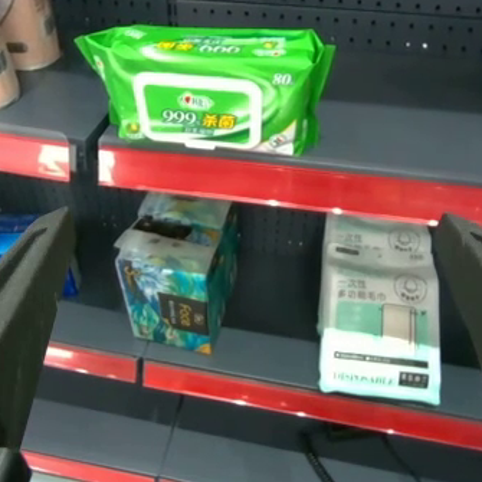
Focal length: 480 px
Determine the physical width of the green wipes pack seen at (212, 88).
1. 19cm
2. 10cm
2
The length of the green wipes pack seen at (212, 88) is what?
1. 50cm
2. 19cm
3. 81cm
4. 31cm
2
From the camera's point of view, which is nearer: the green wipes pack seen at (212, 88) or the teal box seen at (180, 245)?
1. the teal box
2. the green wipes pack
2
